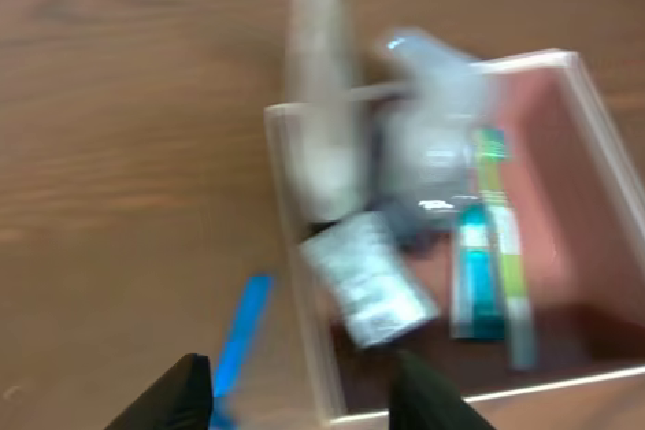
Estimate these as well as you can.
Prompt: how far r the fingers from the container @ <593, 230>
A) 95 cm
B) 176 cm
C) 51 cm
D) 27 cm
Response: D) 27 cm

